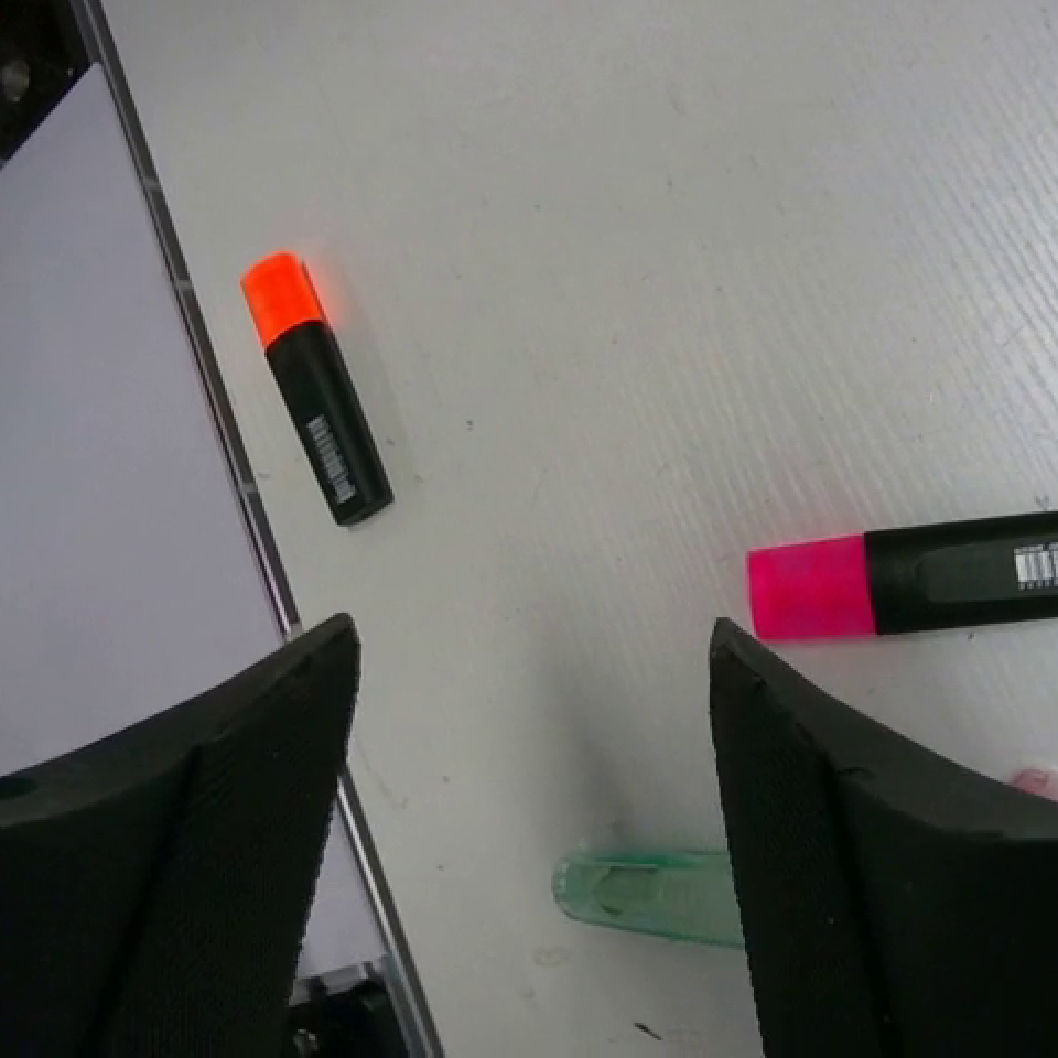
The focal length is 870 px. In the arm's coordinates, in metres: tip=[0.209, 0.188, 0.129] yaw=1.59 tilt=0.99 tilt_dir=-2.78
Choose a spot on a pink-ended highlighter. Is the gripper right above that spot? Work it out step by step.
Pink-ended highlighter: pixel (1054, 563)
Where the gripper would land: (730, 608)
Offset right in the picture ≈ 0.084 m
Offset up in the picture ≈ 0.013 m
Picture right, in the arm's axes = (cos(yaw), sin(yaw)) = (cos(1.59), sin(1.59)) = (-0.019, 1.000)
Picture up, in the arm's axes = (-sin(yaw), cos(yaw)) = (-1.000, -0.019)
Move = offset right × picture right + offset up × picture up = 0.084 × (-0.019, 1.000) + 0.013 × (-1.000, -0.019) = (-0.015, 0.084) m
Goal = tip + move = (0.209, 0.188) + (-0.015, 0.084) = (0.194, 0.272) m
Distance to move = √((-0.015)² + 0.084²) = 0.085 m
Lined up (within 0.02 m)? 0.085 ≥ 0.02, so no
